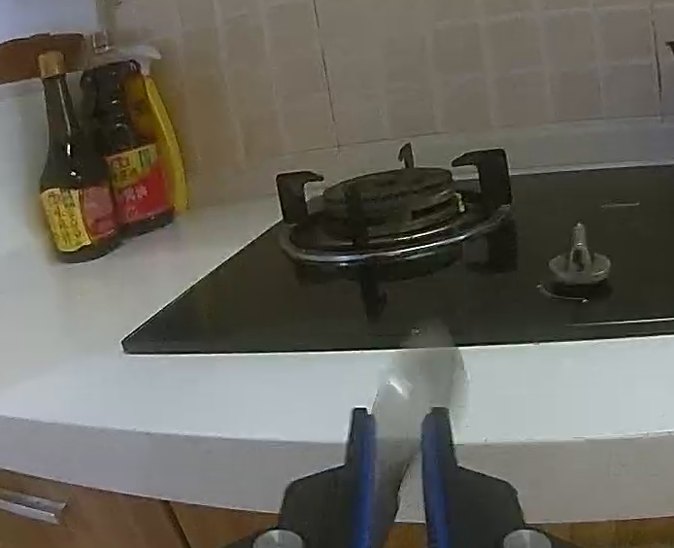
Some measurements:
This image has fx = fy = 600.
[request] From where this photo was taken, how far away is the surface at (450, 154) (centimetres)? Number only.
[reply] 79.3
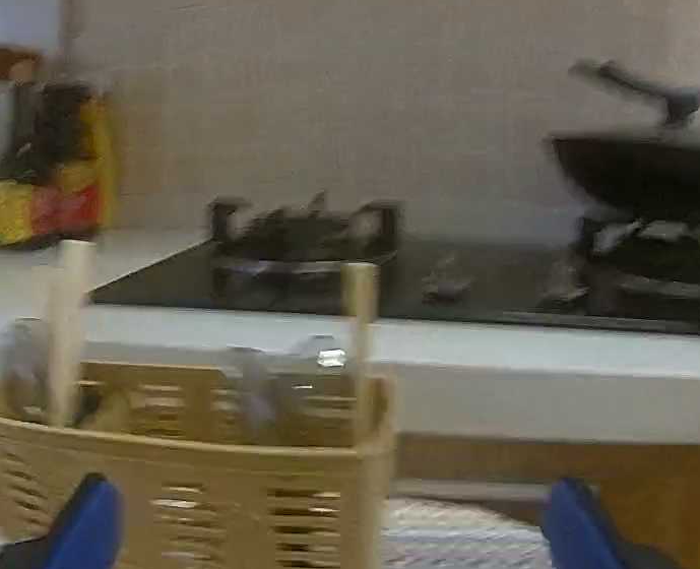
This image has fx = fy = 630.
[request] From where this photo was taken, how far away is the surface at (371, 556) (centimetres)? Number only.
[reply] 22.1
